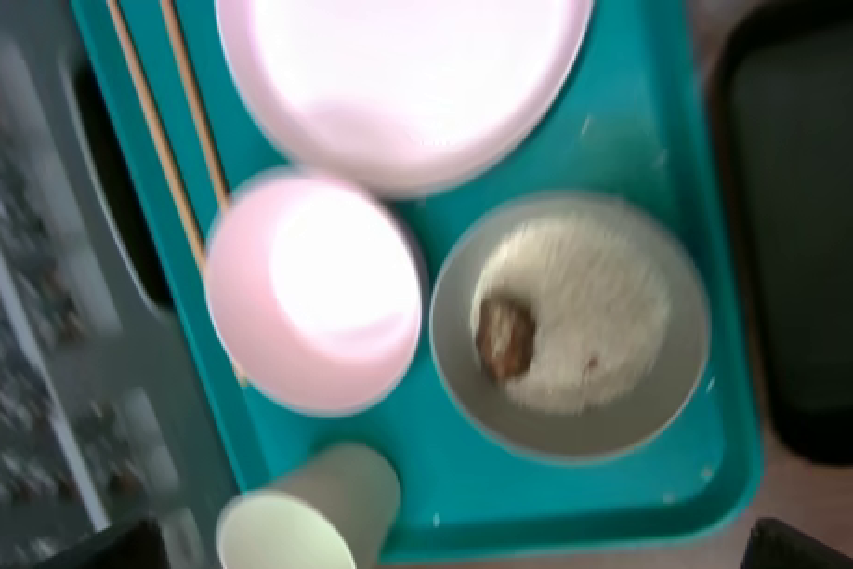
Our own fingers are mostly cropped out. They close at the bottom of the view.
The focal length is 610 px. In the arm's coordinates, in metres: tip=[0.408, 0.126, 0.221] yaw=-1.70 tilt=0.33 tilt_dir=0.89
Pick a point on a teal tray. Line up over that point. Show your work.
Teal tray: at (495, 502)
Where the gripper would land: (575, 297)
Error right in the picture ≈ -0.040 m
Error up in the picture ≈ -0.125 m
Picture right, in the arm's axes = (cos(yaw), sin(yaw)) = (cos(-1.70), sin(-1.70)) = (-0.129, -0.992)
Picture up, in the arm's axes = (-sin(yaw), cos(yaw)) = (0.992, -0.129)
Move = error right × picture right + error up × picture up = -0.040 × (-0.129, -0.992) + (-0.125) × (0.992, -0.129) = (-0.119, 0.056) m
Goal = tip + move = (0.408, 0.126) + (-0.119, 0.056) = (0.289, 0.182) m
Distance to move = √((-0.119)² + 0.056²) = 0.132 m
Lined up before the move (within 0.02 m)? 0.132 ≥ 0.02, so no
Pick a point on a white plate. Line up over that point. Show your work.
White plate: at (400, 90)
Where the gripper would land: (575, 297)
Error right in the picture ≈ -0.091 m
Error up in the picture ≈ 0.098 m
Picture right, in the arm's axes = (cos(yaw), sin(yaw)) = (cos(-1.70), sin(-1.70)) = (-0.129, -0.992)
Picture up, in the arm's axes = (-sin(yaw), cos(yaw)) = (0.992, -0.129)
Move = error right × picture right + error up × picture up = -0.091 × (-0.129, -0.992) + 0.098 × (0.992, -0.129) = (0.109, 0.078) m
Goal = tip + move = (0.408, 0.126) + (0.109, 0.078) = (0.517, 0.204) m
Distance to move = √(0.109² + 0.078²) = 0.134 m
Lined up before the move (within 0.02 m)? 0.134 ≥ 0.02, so no
